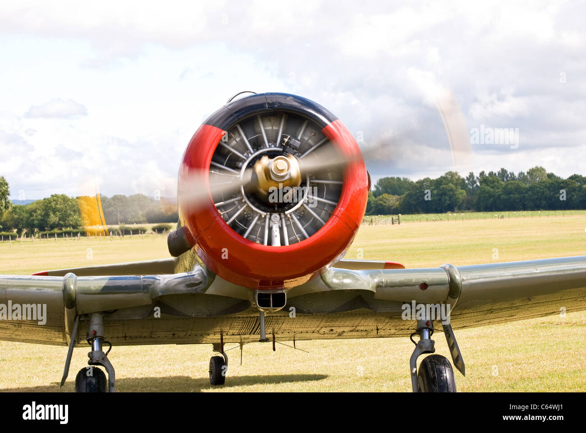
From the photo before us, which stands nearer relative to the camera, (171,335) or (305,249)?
(305,249)

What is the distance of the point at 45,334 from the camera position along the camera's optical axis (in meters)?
6.95

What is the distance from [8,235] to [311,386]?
68278mm

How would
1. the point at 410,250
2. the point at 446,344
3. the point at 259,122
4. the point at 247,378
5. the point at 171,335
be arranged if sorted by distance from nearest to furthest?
1. the point at 259,122
2. the point at 171,335
3. the point at 247,378
4. the point at 446,344
5. the point at 410,250

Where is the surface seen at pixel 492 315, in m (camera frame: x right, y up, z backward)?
(2.45, -1.21, -7.52)

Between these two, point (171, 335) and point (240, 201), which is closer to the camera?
point (240, 201)

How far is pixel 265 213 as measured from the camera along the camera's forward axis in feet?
16.8

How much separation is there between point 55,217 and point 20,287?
51.5 metres

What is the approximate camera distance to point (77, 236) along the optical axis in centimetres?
6362

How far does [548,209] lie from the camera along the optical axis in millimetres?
76125

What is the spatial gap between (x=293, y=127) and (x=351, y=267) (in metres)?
3.18

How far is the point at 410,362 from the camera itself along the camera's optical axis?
249 inches

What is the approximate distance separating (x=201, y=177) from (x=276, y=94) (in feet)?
3.12

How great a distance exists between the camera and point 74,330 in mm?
6273

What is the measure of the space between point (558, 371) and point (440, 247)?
101 feet

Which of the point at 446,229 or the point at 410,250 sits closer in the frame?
the point at 410,250

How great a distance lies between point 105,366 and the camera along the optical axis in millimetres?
6125

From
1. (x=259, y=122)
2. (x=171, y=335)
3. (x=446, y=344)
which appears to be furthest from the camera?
(x=446, y=344)

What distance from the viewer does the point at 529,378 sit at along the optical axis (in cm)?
763

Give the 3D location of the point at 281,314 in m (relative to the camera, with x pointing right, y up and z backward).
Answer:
(-0.12, -1.01, -6.30)

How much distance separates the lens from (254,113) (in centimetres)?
508

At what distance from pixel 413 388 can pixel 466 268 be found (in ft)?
4.51

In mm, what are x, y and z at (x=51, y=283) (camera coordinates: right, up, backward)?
(-2344, -653, -5934)
